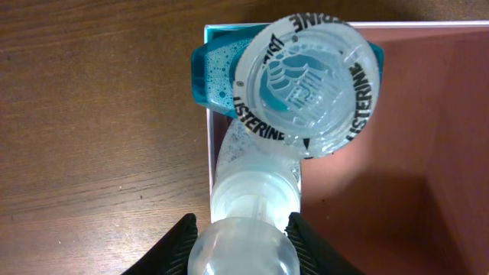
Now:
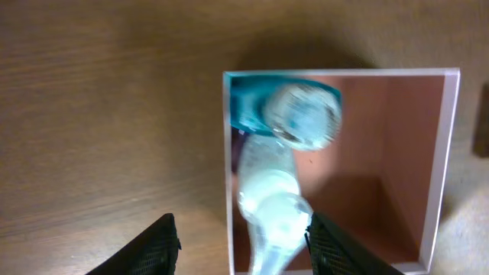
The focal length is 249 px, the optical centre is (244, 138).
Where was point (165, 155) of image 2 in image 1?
[152, 137]
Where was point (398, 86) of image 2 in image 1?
[471, 52]
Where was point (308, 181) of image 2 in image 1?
[328, 179]
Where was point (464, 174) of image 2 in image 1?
out of view
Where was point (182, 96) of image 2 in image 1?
[170, 65]
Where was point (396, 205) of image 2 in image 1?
[449, 219]
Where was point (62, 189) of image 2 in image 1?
[43, 171]
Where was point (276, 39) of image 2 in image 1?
out of view
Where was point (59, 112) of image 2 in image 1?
[31, 83]
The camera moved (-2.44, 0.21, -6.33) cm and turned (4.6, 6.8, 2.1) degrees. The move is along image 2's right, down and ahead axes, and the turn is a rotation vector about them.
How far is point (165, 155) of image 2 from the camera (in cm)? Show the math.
In image 1: (152, 137)
Lens distortion: small
Corrected for the turn = (152, 137) rotated by (-4.6, -6.8, -2.1) degrees = (117, 162)
Parallax in x = 117 - 165 = -48 px
Pixels from centre = 117 - 244 = -127 px
Depth = (focal length × move right - pixels from centre × move ahead) / parallax = (249 × (-2.44) - (-127) × (-6.33)) / (-48) = (-607.56 - 803.91) / (-48) = -1411.47 / (-48) = 29.4 cm
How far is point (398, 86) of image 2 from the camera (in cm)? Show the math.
In image 1: (471, 52)
Lens distortion: small
Corrected for the turn = (471, 52) rotated by (-4.6, -6.8, -2.1) degrees = (415, 74)
Parallax in x = 415 - 398 = 17 px
Pixels from centre = 415 - 244 = 171 px
Depth = (focal length × move right - pixels from centre × move ahead) / parallax = (249 × (-2.44) - 171 × (-6.33)) / 17 = (-607.56 - (-1082.43)) / 17 = 474.87 / 17 = 27.9 cm
